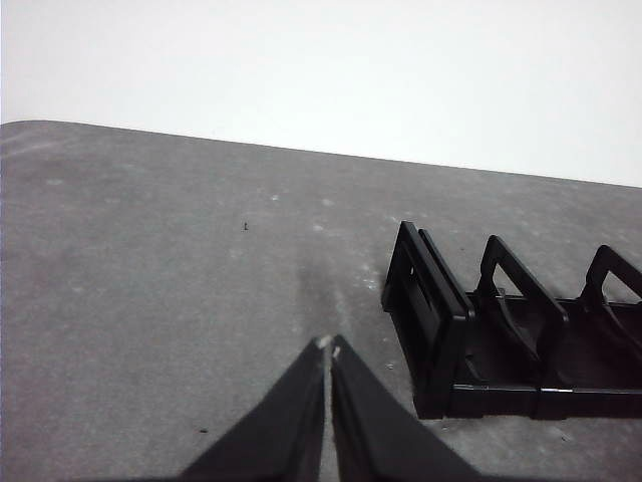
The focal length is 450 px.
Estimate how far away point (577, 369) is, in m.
0.33
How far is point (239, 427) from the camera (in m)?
0.08
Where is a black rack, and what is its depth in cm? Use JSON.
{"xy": [487, 350], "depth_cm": 34.0}
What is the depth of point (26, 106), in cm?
66.4
